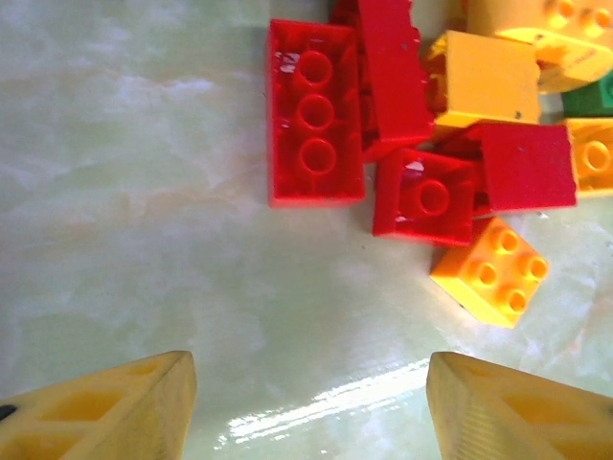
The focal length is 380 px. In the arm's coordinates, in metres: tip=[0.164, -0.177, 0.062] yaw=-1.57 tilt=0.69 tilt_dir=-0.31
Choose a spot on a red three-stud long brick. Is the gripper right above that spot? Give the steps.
Red three-stud long brick: at (315, 109)
Spot straight below the gripper: (279, 325)
Error right in the picture: about 0.007 m
Error up in the picture: about 0.077 m
Picture right, in the arm's axes = (cos(yaw), sin(yaw)) = (cos(-1.57), sin(-1.57)) = (0.001, -1.000)
Picture up, in the arm's axes = (-sin(yaw), cos(yaw)) = (1.000, 0.001)
Move = error right * picture right + error up * picture up = 0.007 * (0.001, -1.000) + 0.077 * (1.000, 0.001) = (0.077, -0.007) m
Goal = tip + move = (0.164, -0.177) + (0.077, -0.007) = (0.241, -0.184) m
Distance to move = sqrt(0.077^2 + (-0.007)^2) = 0.077 m
Lined up (within 0.02 m)? 0.077 >= 0.02, so no
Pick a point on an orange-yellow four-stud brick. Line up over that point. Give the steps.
Orange-yellow four-stud brick: at (490, 271)
Spot straight below the gripper: (279, 325)
Error right in the picture: about 0.076 m
Error up in the picture: about 0.021 m
Picture right, in the arm's axes = (cos(yaw), sin(yaw)) = (cos(-1.57), sin(-1.57)) = (0.001, -1.000)
Picture up, in the arm's axes = (-sin(yaw), cos(yaw)) = (1.000, 0.001)
Move = error right * picture right + error up * picture up = 0.076 * (0.001, -1.000) + 0.021 * (1.000, 0.001) = (0.021, -0.076) m
Goal = tip + move = (0.164, -0.177) + (0.021, -0.076) = (0.185, -0.253) m
Distance to move = sqrt(0.021^2 + (-0.076)^2) = 0.079 m
Already lined up (within 0.02 m)? 0.079 >= 0.02, so no
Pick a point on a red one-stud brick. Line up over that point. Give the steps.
Red one-stud brick: at (426, 196)
Spot straight below the gripper: (279, 325)
Error right in the picture: about 0.050 m
Error up in the picture: about 0.048 m
Picture right, in the arm's axes = (cos(yaw), sin(yaw)) = (cos(-1.57), sin(-1.57)) = (0.001, -1.000)
Picture up, in the arm's axes = (-sin(yaw), cos(yaw)) = (1.000, 0.001)
Move = error right * picture right + error up * picture up = 0.050 * (0.001, -1.000) + 0.048 * (1.000, 0.001) = (0.048, -0.050) m
Goal = tip + move = (0.164, -0.177) + (0.048, -0.050) = (0.212, -0.227) m
Distance to move = sqrt(0.048^2 + (-0.050)^2) = 0.069 m
Already lined up (within 0.02 m)? 0.069 >= 0.02, so no
